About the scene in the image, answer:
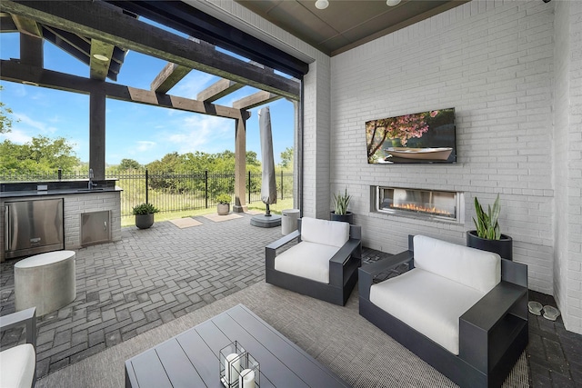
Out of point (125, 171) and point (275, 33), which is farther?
point (125, 171)

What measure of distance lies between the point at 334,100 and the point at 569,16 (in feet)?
10.3

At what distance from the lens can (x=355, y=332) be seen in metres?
2.08

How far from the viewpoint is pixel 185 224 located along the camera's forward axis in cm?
628

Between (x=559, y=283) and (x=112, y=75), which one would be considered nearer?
(x=559, y=283)

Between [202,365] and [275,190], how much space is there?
513 cm

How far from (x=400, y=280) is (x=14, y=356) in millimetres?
2657

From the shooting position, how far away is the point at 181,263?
3.67m

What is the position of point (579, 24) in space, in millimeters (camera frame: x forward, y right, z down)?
(2006, 2485, -1456)

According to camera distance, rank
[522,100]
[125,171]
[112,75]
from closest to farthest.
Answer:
[522,100], [112,75], [125,171]

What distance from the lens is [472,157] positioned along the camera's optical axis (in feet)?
10.5

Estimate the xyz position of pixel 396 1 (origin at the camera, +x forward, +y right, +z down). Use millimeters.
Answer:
(3205, 1457, -2652)

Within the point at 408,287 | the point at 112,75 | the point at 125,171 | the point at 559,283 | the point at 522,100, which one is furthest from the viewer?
the point at 125,171

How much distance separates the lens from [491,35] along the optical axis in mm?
3004

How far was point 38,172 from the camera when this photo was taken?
4.73 m

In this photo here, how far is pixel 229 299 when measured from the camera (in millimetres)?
2652

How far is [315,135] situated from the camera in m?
4.52

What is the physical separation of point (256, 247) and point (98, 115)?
4634 millimetres

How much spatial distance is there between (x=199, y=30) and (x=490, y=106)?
4011 millimetres

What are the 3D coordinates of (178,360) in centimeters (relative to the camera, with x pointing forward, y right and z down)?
(132, -64, 94)

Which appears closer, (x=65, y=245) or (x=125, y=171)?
(x=65, y=245)

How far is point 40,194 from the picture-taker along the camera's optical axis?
12.7 ft

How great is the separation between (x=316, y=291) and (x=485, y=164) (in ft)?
9.17
